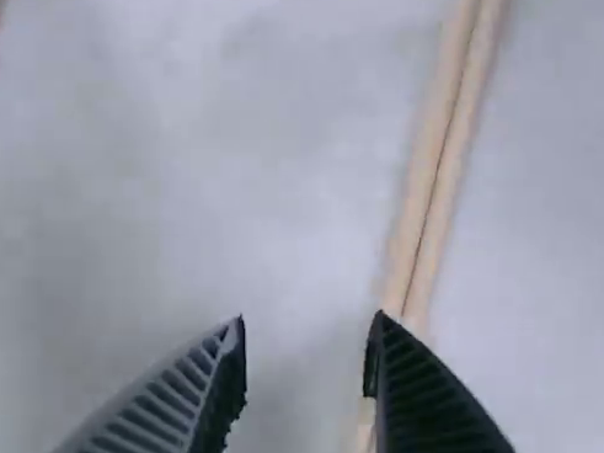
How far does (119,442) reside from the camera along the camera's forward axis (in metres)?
0.087

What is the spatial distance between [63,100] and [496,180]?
121mm

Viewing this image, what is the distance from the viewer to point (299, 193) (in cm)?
15.8

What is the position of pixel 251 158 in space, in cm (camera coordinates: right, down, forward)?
(-1.4, -1.9, 15.6)

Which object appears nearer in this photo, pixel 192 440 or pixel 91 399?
pixel 192 440

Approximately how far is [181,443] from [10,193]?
0.345 ft

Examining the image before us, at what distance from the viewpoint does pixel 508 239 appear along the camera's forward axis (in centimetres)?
15.8

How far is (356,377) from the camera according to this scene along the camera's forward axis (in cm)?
17.4

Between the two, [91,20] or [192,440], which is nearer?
[192,440]

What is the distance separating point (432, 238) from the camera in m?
0.160

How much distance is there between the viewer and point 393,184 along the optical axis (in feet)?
0.517

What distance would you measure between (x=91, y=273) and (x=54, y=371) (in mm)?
38

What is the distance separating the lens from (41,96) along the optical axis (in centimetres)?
15.0

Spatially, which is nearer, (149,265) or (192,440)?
(192,440)

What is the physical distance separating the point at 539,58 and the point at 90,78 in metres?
0.117

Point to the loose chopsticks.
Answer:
(442, 152)

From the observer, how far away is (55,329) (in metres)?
0.172

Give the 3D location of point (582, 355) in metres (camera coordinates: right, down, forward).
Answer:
(0.083, 0.038, 0.169)
